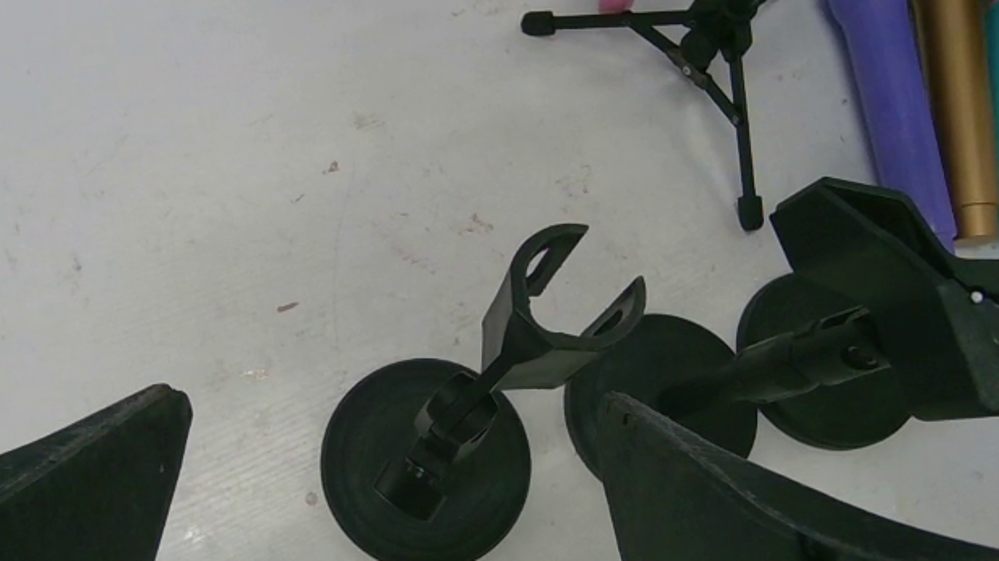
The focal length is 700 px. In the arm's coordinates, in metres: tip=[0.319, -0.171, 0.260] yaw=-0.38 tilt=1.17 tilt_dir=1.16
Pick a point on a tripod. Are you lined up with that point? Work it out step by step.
Tripod: at (716, 20)
Going straight down, the gripper lands at: (370, 480)
Offset right in the picture ~ 0.191 m
Offset up in the picture ~ 0.260 m
Picture right, in the arm's axes = (cos(yaw), sin(yaw)) = (cos(-0.38), sin(-0.38)) = (0.929, -0.371)
Picture up, in the arm's axes = (-sin(yaw), cos(yaw)) = (0.371, 0.929)
Move = offset right * picture right + offset up * picture up = 0.191 * (0.929, -0.371) + 0.260 * (0.371, 0.929) = (0.274, 0.171) m
Goal = tip + move = (0.319, -0.171) + (0.274, 0.171) = (0.593, 0.000) m
Distance to move = sqrt(0.274**2 + 0.171**2) = 0.323 m
Lined up (within 0.02 m)? 0.323 >= 0.02, so no
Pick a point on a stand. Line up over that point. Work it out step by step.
Stand: at (891, 336)
Going straight down, the gripper lands at: (370, 480)
Offset right in the picture ~ 0.150 m
Offset up in the picture ~ 0.031 m
Picture right, in the arm's axes = (cos(yaw), sin(yaw)) = (cos(-0.38), sin(-0.38)) = (0.929, -0.371)
Picture up, in the arm's axes = (-sin(yaw), cos(yaw)) = (0.371, 0.929)
Move = offset right * picture right + offset up * picture up = 0.150 * (0.929, -0.371) + 0.031 * (0.371, 0.929) = (0.151, -0.027) m
Goal = tip + move = (0.319, -0.171) + (0.151, -0.027) = (0.470, -0.198) m
Distance to move = sqrt(0.151**2 + (-0.027)**2) = 0.153 m
Lined up before moving (within 0.02 m)? 0.153 >= 0.02, so no
